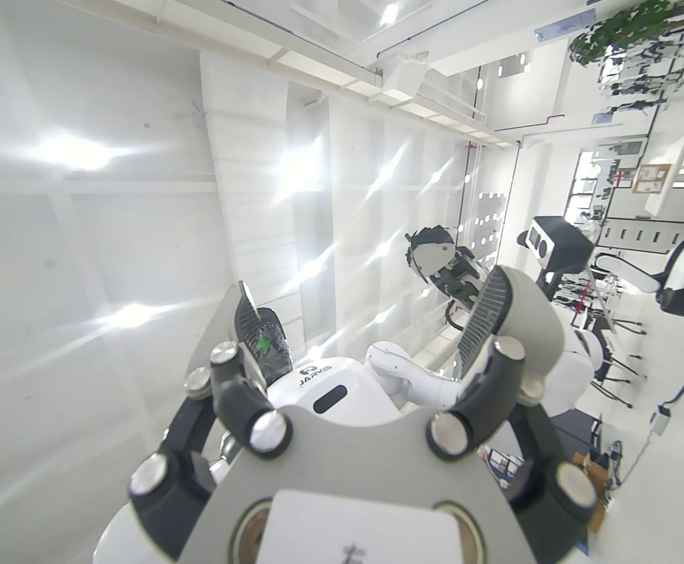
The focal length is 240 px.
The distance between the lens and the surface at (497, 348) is 0.08 metres.
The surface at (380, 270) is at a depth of 5.19 metres.
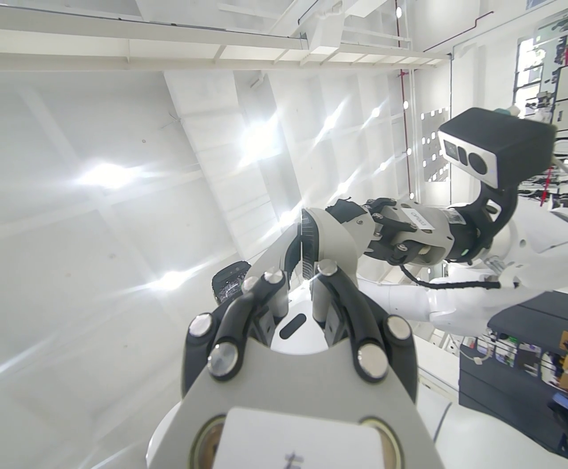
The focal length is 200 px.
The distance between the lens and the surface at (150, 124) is 2.38 metres.
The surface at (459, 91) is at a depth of 4.99 metres.
